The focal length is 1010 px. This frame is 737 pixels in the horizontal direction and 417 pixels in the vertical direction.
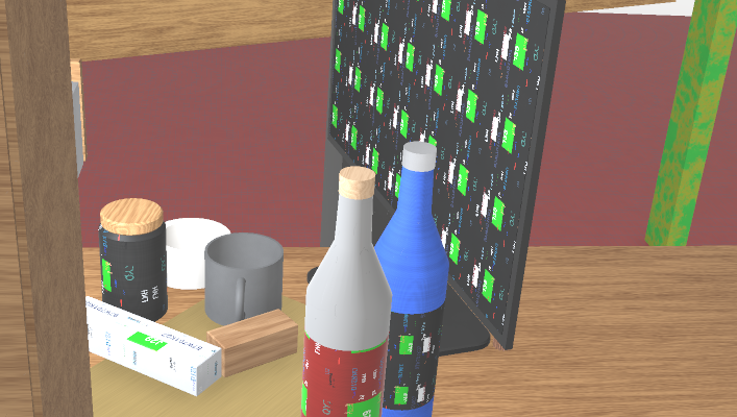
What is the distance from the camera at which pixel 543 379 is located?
111.1 centimetres

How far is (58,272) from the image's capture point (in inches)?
29.49

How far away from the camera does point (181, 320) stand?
3.841 feet

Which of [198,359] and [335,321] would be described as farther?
[198,359]

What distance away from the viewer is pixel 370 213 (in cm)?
84.6

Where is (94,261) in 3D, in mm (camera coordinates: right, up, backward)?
(-349, -67, -1283)

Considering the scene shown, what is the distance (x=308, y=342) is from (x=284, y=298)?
344mm

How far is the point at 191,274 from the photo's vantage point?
1.227 metres

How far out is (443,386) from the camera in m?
1.088

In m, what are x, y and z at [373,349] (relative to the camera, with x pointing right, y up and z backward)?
(0.005, -0.123, -0.878)

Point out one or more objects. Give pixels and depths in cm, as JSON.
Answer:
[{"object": "mug", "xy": [242, 285], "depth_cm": 111.8}, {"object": "bottle", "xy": [346, 337], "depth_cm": 86.2}, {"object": "block", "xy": [254, 341], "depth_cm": 107.9}, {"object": "jar", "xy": [133, 258], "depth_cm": 110.8}]

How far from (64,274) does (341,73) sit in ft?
2.041

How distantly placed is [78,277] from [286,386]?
1.002ft

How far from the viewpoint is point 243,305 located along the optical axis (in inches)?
43.78

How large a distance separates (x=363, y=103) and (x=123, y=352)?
41.9 cm

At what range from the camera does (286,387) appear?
106.7cm

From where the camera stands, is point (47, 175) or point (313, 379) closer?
point (47, 175)

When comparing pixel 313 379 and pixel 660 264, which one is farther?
pixel 660 264
